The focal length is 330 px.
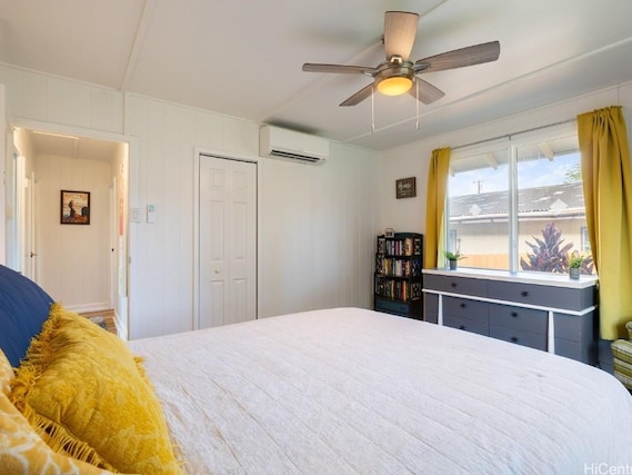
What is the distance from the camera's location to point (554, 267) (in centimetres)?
310

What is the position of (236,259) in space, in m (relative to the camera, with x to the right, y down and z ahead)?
(-0.86, 0.24, 3.55)

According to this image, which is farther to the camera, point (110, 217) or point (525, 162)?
point (110, 217)

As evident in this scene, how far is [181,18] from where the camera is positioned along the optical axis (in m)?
1.93

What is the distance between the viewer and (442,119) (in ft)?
11.2

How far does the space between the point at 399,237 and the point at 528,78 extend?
2.14 metres

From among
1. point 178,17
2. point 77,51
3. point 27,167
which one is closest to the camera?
point 178,17

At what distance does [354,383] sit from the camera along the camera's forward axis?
45.2 inches

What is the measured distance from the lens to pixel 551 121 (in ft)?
9.94

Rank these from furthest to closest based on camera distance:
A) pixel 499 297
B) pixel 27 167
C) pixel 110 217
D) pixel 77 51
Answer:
pixel 110 217, pixel 27 167, pixel 499 297, pixel 77 51

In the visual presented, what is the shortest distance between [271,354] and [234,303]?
2.20m

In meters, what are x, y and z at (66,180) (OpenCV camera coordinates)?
(-3.86, -0.88, 5.15)

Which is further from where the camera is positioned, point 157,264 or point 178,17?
point 157,264

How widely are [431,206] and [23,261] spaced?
5.02 meters

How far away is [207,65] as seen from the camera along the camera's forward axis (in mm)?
2434

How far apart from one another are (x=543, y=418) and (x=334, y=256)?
3.42m

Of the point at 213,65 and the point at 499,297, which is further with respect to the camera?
the point at 499,297

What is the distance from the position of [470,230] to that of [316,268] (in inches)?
73.7

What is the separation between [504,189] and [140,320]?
3811 mm

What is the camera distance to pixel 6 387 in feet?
1.77

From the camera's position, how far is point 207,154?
3.35 m

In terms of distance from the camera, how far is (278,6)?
181cm

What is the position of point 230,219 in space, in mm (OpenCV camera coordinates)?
(-906, -188, 3511)
